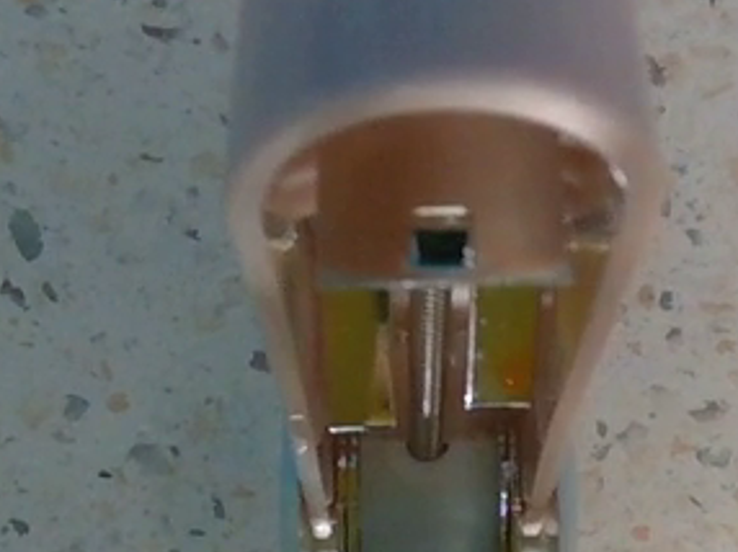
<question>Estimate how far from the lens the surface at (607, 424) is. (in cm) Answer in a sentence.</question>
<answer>The depth of the surface at (607, 424) is 11.3 centimetres.</answer>
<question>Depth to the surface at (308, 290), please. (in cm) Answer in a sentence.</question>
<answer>Relative to the camera, the surface at (308, 290) sits at a depth of 6.1 centimetres.</answer>
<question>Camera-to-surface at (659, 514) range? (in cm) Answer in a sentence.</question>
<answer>The distance from the camera to the surface at (659, 514) is 11.4 centimetres.</answer>
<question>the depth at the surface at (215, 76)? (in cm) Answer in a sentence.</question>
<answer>The distance from the camera to the surface at (215, 76) is 11.2 centimetres.</answer>
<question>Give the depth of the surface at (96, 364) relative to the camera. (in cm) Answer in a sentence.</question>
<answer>From the viewpoint of this photo, the surface at (96, 364) is 11.4 centimetres away.</answer>
